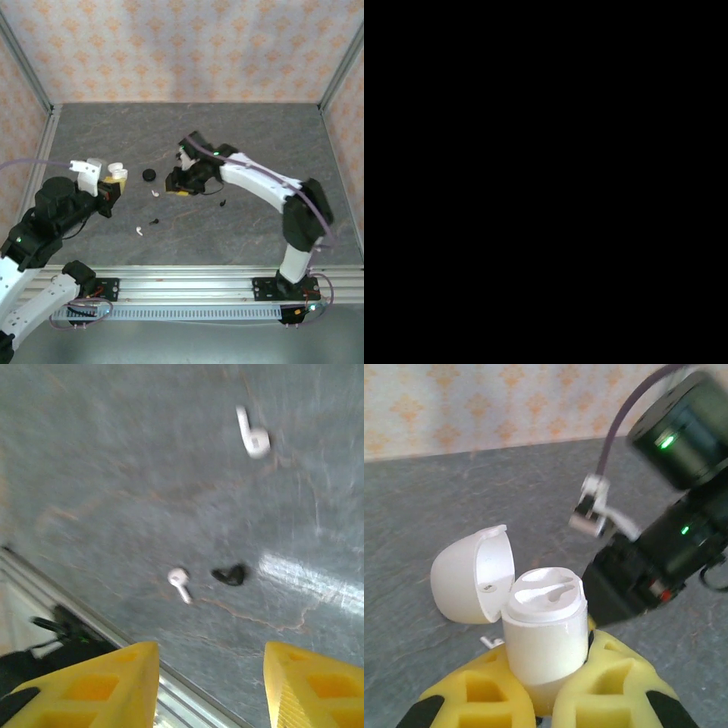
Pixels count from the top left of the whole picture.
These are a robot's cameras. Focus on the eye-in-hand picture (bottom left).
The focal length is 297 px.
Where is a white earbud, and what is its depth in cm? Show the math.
Pixel: (252, 434)
Edge pixels: (241, 434), (263, 428)
Size in the image = sqrt((263 - 241)^2 + (434 - 428)^2) = 23 px
True size: about 1.5 cm
Depth = focal length * true size / size in the image = 297 * 1.5 / 23 = 19.4 cm
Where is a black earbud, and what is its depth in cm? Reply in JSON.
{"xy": [229, 574], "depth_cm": 23.8}
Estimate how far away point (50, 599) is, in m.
0.480
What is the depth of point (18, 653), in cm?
35.0
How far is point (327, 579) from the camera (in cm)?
19.7
